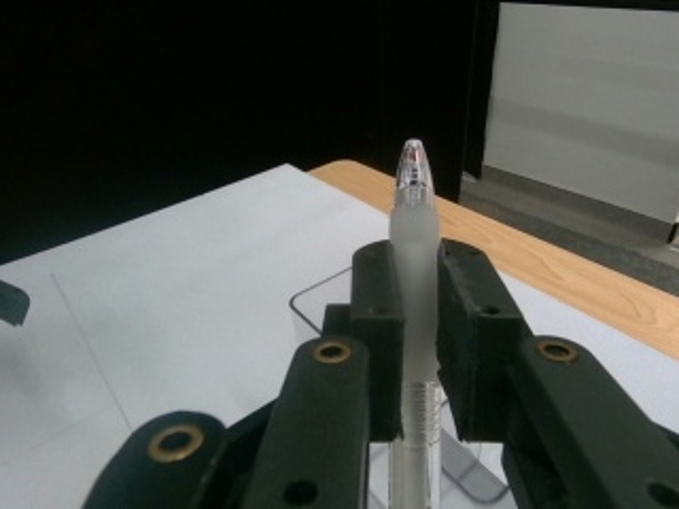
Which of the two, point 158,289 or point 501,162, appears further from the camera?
point 501,162

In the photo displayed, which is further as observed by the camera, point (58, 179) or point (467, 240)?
point (58, 179)

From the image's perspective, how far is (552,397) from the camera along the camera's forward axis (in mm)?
58

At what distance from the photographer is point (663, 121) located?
132.8 cm

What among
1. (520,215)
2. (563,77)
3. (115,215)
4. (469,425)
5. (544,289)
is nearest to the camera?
(469,425)

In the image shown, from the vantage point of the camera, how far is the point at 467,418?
0.249 ft

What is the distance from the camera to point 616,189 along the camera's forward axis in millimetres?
1523

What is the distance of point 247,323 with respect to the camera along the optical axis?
36.9 centimetres

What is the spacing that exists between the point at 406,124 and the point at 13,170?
37.89 inches

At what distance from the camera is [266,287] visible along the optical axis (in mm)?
406

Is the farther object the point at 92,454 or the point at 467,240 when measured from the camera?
the point at 467,240

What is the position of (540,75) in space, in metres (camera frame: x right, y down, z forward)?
(0.706, -0.631, 1.566)

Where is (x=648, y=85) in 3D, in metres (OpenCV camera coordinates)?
(0.936, -0.512, 1.320)

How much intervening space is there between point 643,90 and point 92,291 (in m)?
1.560

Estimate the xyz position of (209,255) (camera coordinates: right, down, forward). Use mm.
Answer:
(-124, 1, 453)

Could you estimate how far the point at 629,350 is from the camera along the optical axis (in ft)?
1.004

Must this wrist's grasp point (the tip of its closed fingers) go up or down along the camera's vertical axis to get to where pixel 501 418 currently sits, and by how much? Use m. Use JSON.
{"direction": "down", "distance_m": 0.019}

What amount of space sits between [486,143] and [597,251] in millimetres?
648

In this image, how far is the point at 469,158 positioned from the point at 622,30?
712mm

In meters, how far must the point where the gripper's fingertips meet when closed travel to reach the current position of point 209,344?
0.274

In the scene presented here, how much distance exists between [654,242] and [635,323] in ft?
4.542

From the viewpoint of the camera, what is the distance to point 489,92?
1.749 m

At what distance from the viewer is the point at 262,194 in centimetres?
55.1

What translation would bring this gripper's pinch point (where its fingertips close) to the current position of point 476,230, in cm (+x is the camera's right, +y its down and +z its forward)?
(13.0, -3.5, 37.5)

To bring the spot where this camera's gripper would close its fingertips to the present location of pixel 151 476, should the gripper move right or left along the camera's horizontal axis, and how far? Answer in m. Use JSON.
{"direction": "left", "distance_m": 0.038}

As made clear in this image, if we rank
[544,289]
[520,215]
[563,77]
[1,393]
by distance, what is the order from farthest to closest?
1. [520,215]
2. [563,77]
3. [544,289]
4. [1,393]

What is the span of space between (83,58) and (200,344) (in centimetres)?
65.4
